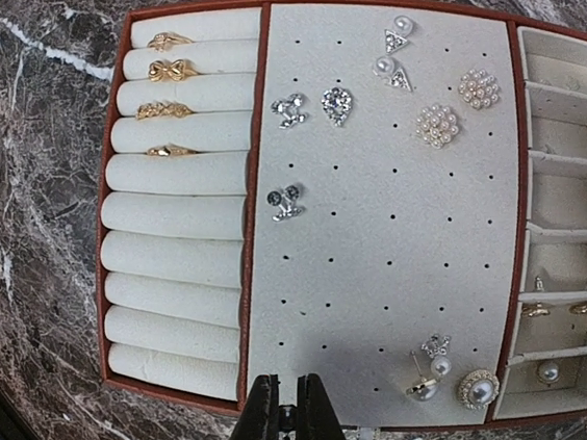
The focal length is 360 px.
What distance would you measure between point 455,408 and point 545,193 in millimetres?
88

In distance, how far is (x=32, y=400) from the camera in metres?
0.158

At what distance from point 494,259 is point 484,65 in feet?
0.216

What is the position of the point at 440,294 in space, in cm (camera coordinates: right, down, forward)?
(4.7, 2.4, 10.6)

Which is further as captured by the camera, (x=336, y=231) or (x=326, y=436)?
(x=336, y=231)

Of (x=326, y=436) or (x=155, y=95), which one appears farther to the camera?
(x=155, y=95)

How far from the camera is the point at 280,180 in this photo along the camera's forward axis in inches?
4.42

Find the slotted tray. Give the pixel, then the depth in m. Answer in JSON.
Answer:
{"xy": [379, 260], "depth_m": 0.109}

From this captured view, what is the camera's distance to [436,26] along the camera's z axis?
0.105 meters

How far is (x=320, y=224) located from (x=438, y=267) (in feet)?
0.133

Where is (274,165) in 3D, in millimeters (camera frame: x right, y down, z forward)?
(-6, -17, 112)

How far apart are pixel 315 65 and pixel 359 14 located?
0.084 feet

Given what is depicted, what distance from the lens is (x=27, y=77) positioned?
154 mm

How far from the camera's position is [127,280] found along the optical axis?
12.2 centimetres

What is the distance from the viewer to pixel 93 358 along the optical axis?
0.491ft

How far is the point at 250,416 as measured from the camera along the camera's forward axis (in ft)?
0.235

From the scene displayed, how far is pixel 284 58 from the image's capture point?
11.1 cm
